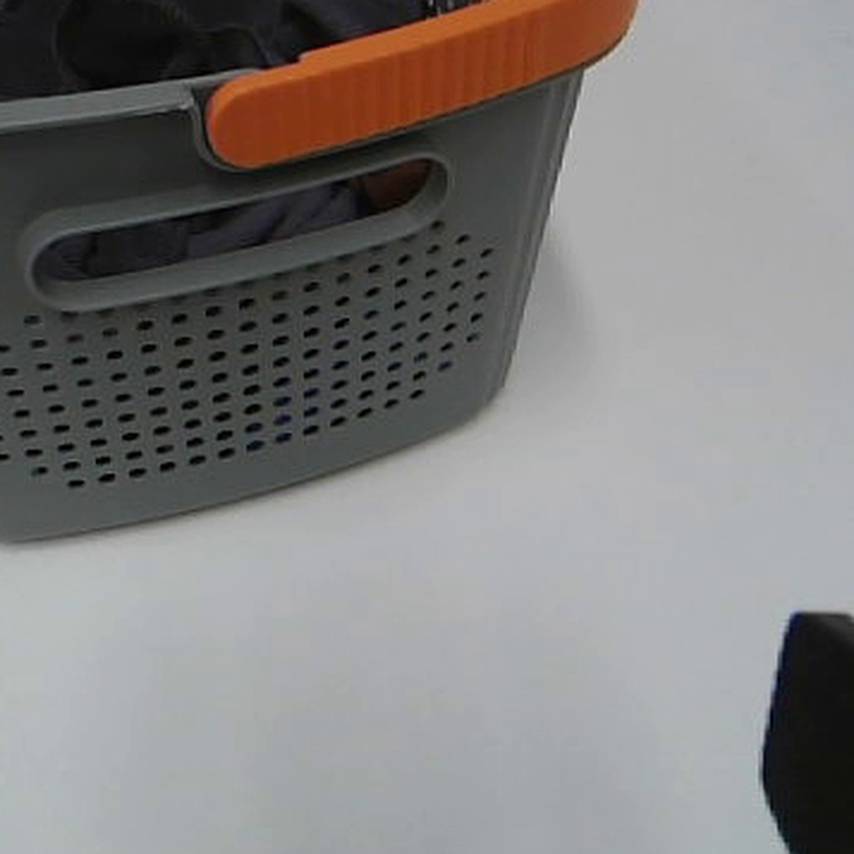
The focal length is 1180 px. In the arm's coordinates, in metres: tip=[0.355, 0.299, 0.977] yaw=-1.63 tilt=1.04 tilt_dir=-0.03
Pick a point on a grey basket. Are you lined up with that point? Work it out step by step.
Grey basket: pixel (242, 383)
Spot straight below the gripper: below the image
Error right in the image ≈ -0.024 m
Error up in the image ≈ 0.187 m
Image right, in the arm's axes = (cos(yaw), sin(yaw)) = (cos(-1.63), sin(-1.63)) = (-0.059, -0.998)
Image up, in the arm's axes = (-sin(yaw), cos(yaw)) = (0.998, -0.059)
Move = error right × image right + error up × image up = -0.024 × (-0.059, -0.998) + 0.187 × (0.998, -0.059) = (0.188, 0.013) m
Target = tip + move = (0.355, 0.299) + (0.188, 0.013) = (0.543, 0.312) m
Distance to move = √(0.188² + 0.013²) = 0.188 m
Lined up (within 0.02 m)? 0.188 ≥ 0.02, so no
